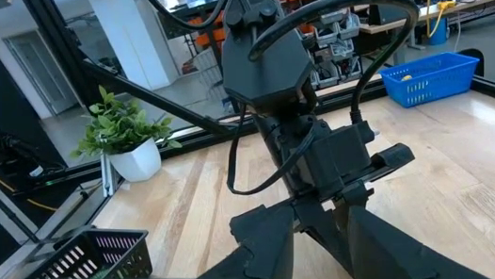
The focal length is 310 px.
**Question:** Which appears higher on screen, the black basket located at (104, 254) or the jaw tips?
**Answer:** The jaw tips

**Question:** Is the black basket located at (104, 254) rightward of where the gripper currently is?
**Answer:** No

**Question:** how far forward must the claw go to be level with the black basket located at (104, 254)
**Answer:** 22.0 centimeters

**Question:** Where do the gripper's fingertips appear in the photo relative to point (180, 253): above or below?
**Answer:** Above

